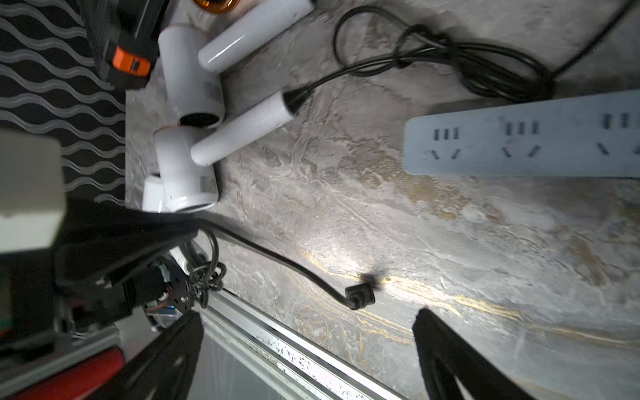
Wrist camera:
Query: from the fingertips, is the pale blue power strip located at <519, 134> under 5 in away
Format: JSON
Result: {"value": false}
